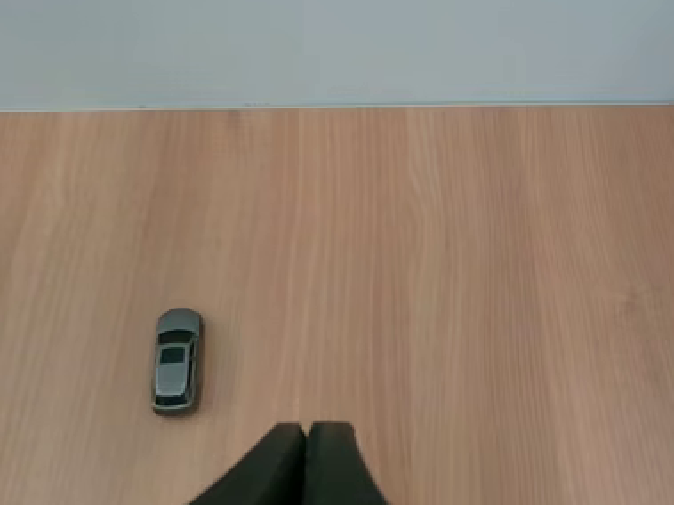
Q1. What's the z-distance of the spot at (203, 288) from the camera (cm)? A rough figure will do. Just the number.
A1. 46

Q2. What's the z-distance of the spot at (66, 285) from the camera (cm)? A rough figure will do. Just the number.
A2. 47

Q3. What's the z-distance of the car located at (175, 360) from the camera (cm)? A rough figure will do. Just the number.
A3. 41

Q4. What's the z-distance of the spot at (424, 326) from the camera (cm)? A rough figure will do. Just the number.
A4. 43

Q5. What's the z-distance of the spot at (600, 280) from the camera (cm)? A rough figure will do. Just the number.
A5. 44

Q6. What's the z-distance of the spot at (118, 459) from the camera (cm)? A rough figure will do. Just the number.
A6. 41

